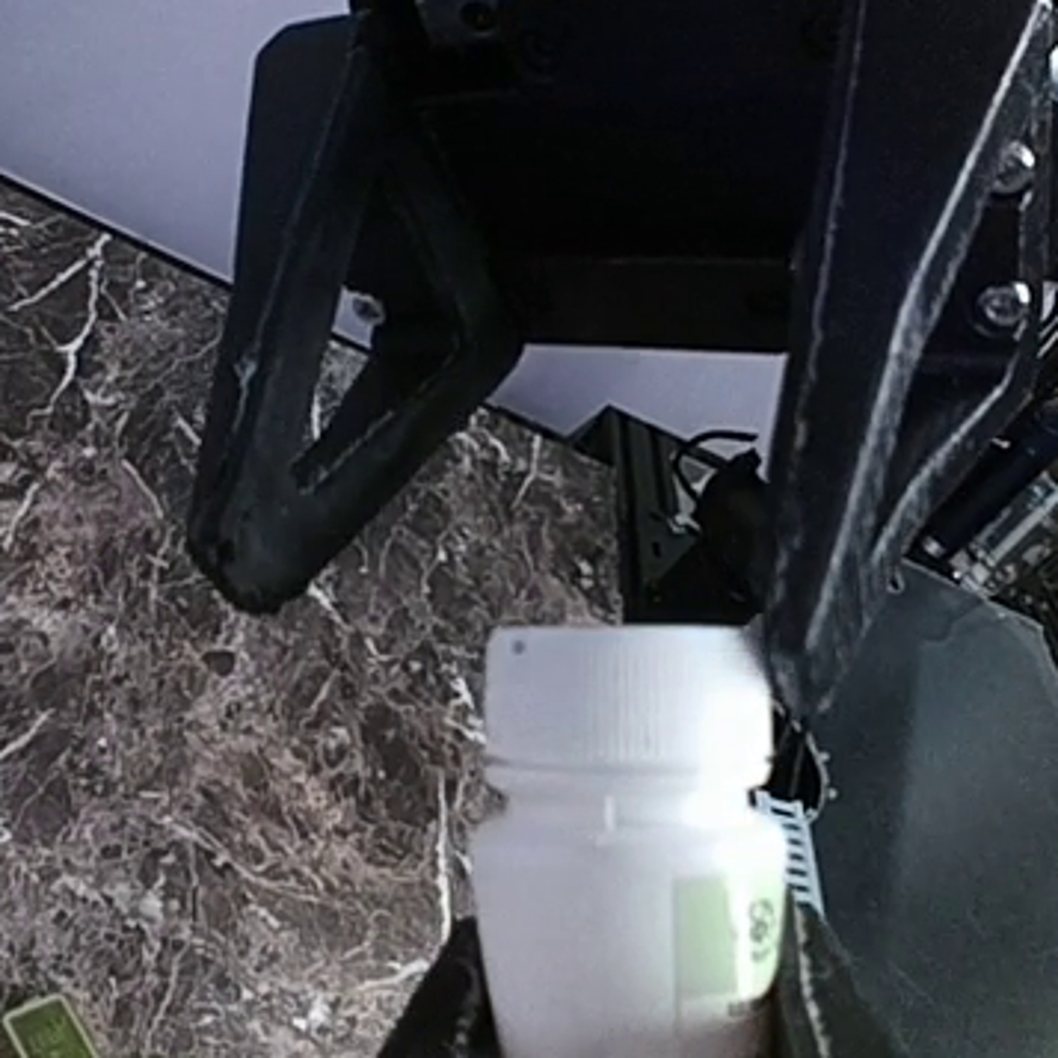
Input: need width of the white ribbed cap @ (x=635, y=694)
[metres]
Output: 0.011 m
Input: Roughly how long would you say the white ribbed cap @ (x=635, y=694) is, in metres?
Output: 0.024 m
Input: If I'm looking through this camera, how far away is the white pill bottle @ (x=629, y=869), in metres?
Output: 0.073 m
